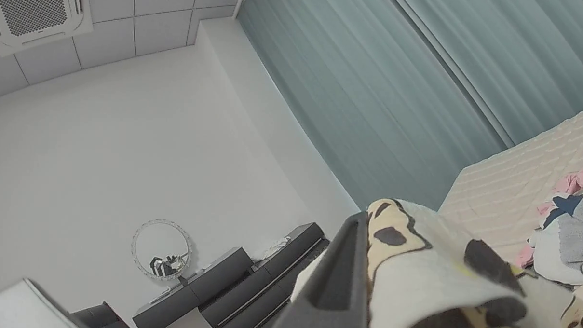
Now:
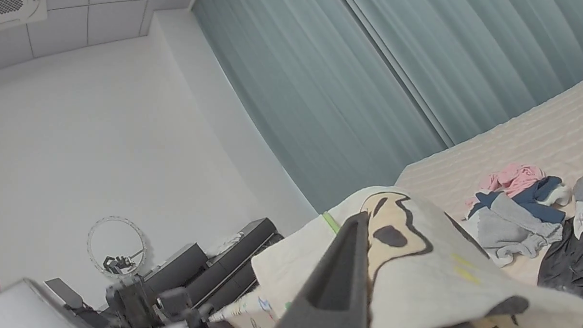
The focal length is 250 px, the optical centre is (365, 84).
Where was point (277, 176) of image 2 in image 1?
[326, 180]
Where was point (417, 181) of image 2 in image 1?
[476, 185]
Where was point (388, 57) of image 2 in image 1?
[440, 52]
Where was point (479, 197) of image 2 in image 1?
[556, 202]
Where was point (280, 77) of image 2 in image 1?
[327, 79]
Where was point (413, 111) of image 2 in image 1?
[469, 109]
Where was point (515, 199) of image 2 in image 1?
out of view
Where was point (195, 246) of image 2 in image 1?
[240, 250]
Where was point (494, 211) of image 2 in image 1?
[578, 218]
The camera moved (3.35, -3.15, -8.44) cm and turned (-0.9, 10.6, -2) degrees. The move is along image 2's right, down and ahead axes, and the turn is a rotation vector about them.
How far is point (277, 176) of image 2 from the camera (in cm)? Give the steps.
In image 1: (326, 180)
Lens distortion: too large to triangulate
Depth by eye ≈ 233.8 cm
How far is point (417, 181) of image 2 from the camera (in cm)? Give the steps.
In image 1: (476, 185)
Lens distortion: too large to triangulate
Depth by eye ≈ 128.2 cm
